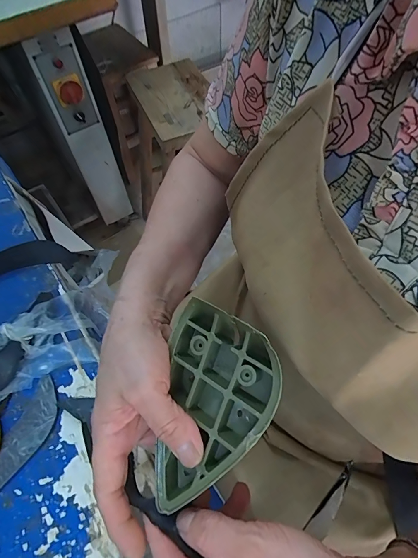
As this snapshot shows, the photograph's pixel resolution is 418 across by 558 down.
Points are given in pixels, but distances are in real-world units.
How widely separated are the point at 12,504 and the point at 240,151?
36.3cm

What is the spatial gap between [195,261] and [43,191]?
106.4 cm

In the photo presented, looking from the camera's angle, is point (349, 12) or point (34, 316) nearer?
point (349, 12)

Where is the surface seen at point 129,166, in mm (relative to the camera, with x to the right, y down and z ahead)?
(-336, -474, 1384)

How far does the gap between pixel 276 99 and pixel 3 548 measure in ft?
1.281

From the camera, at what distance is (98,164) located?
3.356 feet

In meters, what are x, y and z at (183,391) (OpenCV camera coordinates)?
(-0.019, 0.083, 0.242)

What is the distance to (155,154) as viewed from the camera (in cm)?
107.7

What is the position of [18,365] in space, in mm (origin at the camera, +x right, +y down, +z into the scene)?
(-191, 86, 330)

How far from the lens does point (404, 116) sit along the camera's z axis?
0.513ft

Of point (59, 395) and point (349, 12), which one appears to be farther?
point (59, 395)

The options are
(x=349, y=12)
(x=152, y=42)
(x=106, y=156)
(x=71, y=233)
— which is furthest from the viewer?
(x=152, y=42)

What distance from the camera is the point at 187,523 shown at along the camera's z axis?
0.206 metres

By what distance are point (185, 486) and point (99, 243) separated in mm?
1098

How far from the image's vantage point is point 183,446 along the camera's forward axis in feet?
0.674

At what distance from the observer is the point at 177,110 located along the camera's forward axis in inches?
31.40

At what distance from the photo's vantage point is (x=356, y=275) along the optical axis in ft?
0.423

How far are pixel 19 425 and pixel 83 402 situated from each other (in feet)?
0.196

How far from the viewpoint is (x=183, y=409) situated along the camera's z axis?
8.58 inches

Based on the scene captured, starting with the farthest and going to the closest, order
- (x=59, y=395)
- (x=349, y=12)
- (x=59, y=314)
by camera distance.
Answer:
(x=59, y=314) > (x=59, y=395) > (x=349, y=12)

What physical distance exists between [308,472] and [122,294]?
29.0 centimetres

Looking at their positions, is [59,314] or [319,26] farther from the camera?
[59,314]

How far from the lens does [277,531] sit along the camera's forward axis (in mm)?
181
